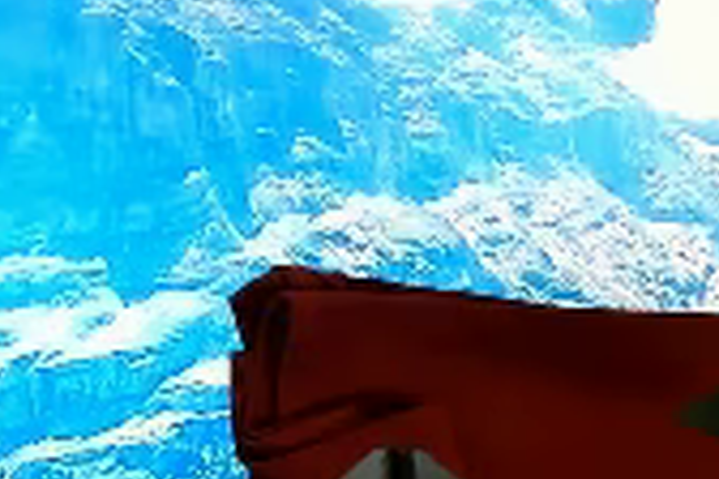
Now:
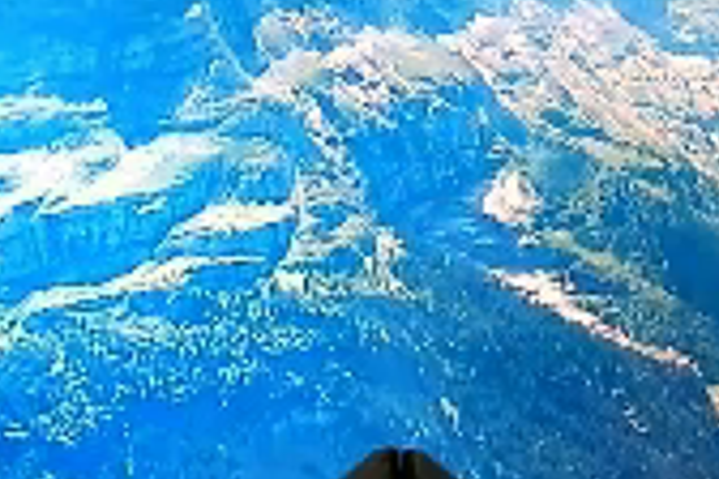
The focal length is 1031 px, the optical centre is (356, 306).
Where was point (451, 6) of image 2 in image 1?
[438, 174]
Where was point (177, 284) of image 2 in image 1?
[164, 438]
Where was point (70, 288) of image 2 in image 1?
[60, 442]
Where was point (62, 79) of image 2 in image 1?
[65, 239]
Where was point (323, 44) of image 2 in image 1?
[314, 209]
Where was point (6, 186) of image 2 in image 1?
[6, 340]
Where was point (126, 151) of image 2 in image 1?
[122, 308]
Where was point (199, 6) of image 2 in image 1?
[197, 172]
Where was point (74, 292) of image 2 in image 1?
[64, 446]
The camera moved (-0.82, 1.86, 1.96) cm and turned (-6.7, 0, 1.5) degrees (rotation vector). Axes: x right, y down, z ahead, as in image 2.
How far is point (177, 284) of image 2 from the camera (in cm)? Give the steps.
Same point in image 1: (164, 438)
Lens distortion: small
With the camera's turn undone = (164, 438) rotated by (6.7, 0, -1.5) degrees = (168, 322)
Parallax in y = 322 - 284 = 38 px
Pixels from centre = 322 - 306 = 16 px
Depth = (focal length * move down - pixels from centre * move ahead) / parallax = (1031 * 1.86 - 16 * 1.96) / 38 = (1917.66 - 31.36) / 38 = 1886.3 / 38 = 49.6 cm
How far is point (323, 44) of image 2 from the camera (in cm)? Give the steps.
Same point in image 1: (314, 209)
Lens distortion: small
With the camera's turn undone = (314, 209) rotated by (6.7, 0, -1.5) degrees = (309, 87)
Parallax in y = 87 - 44 = 43 px
Pixels from centre = 87 - 306 = -219 px
Depth = (focal length * move down - pixels from centre * move ahead) / parallax = (1031 * 1.86 - (-219) * 1.96) / 43 = (1917.66 - (-429.24)) / 43 = 2346.9 / 43 = 54.6 cm
